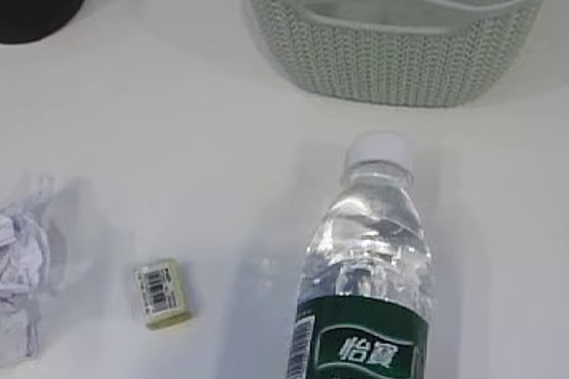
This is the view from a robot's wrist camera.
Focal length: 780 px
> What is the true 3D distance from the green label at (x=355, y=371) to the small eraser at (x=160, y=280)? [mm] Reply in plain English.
approx 124 mm
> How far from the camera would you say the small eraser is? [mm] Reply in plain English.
Somewhere near 393 mm.
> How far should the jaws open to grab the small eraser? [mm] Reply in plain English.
Around 22 mm across.
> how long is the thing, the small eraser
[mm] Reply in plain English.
Approximately 34 mm.
